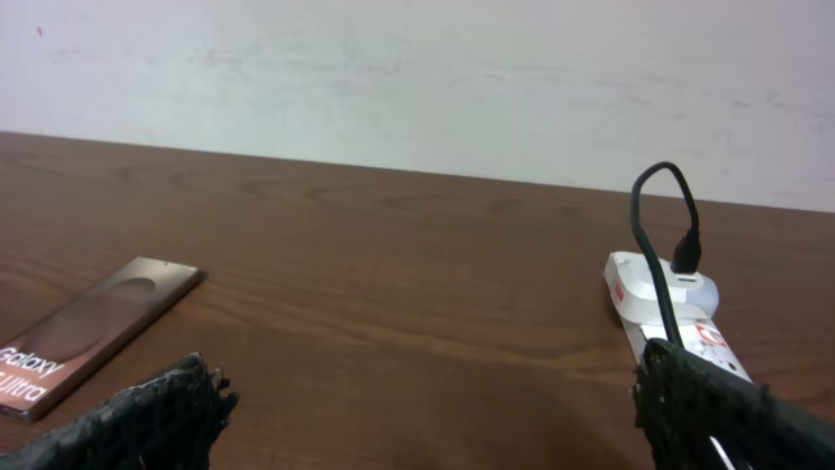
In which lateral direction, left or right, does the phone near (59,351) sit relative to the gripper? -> Confirmed: left.
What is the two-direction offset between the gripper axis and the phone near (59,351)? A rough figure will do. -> Go 258 mm left and 134 mm down.
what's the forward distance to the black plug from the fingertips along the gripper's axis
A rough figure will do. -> Roughly 222 mm ahead of the tips.
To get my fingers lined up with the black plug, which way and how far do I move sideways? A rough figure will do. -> From here, 212 mm right.
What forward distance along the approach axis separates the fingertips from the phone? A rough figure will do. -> Roughly 167 mm.
